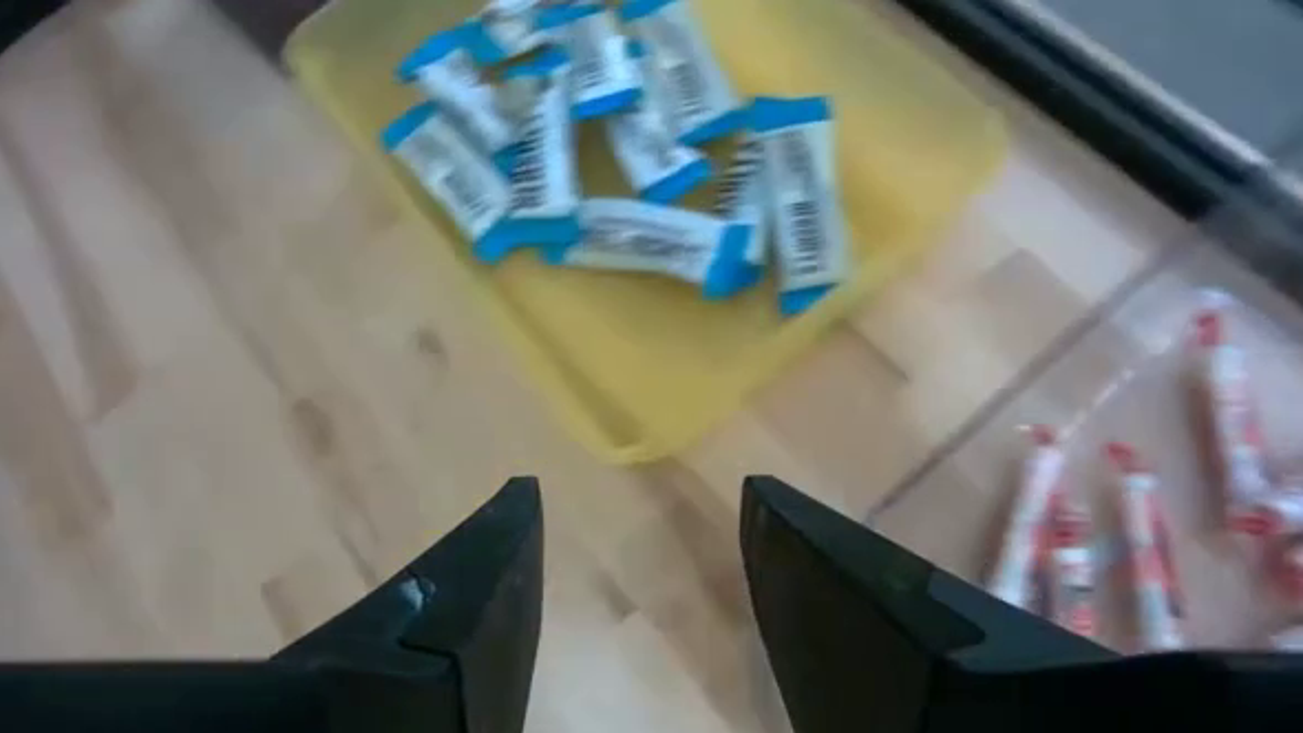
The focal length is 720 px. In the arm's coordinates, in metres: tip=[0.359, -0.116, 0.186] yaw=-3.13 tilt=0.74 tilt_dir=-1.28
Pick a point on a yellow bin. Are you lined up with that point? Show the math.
Yellow bin: pixel (648, 356)
Going straight down, the gripper lands at: (734, 598)
Offset right in the picture ≈ -0.031 m
Offset up in the picture ≈ 0.102 m
Picture right, in the arm's axes = (cos(yaw), sin(yaw)) = (cos(-3.13), sin(-3.13)) = (-1.000, -0.012)
Picture up, in the arm's axes = (-sin(yaw), cos(yaw)) = (0.012, -1.000)
Move = offset right × picture right + offset up × picture up = -0.031 × (-1.000, -0.012) + 0.102 × (0.012, -1.000) = (0.032, -0.102) m
New position = tip + move = (0.359, -0.116) + (0.032, -0.102) = (0.391, -0.218) m
Distance to move = √(0.032² + (-0.102)²) = 0.107 m
Lined up (within 0.02 m)? 0.107 ≥ 0.02, so no
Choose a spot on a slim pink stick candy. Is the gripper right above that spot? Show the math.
Slim pink stick candy: pixel (1142, 519)
Going straight down, the gripper lands at: (734, 598)
Offset right in the picture ≈ 0.147 m
Offset up in the picture ≈ 0.025 m
Picture right, in the arm's axes = (cos(yaw), sin(yaw)) = (cos(-3.13), sin(-3.13)) = (-1.000, -0.012)
Picture up, in the arm's axes = (-sin(yaw), cos(yaw)) = (0.012, -1.000)
Move = offset right × picture right + offset up × picture up = 0.147 × (-1.000, -0.012) + 0.025 × (0.012, -1.000) = (-0.147, -0.027) m
New position = tip + move = (0.359, -0.116) + (-0.147, -0.027) = (0.212, -0.143) m
Distance to move = √((-0.147)² + (-0.027)²) = 0.149 m
Lined up (within 0.02 m)? 0.149 ≥ 0.02, so no
